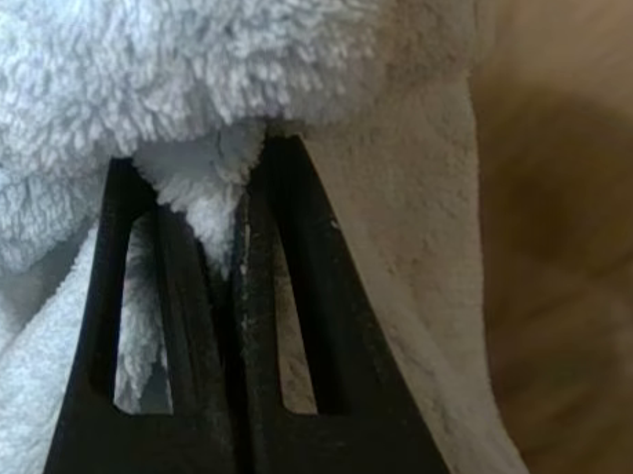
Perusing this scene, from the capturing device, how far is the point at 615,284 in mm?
301

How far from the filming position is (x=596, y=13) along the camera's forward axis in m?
0.283

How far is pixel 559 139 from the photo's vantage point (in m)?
0.298

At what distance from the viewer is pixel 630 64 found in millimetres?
282

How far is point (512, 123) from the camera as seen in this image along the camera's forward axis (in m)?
0.303

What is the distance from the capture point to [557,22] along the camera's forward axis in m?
0.288

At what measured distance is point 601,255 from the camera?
30.0cm
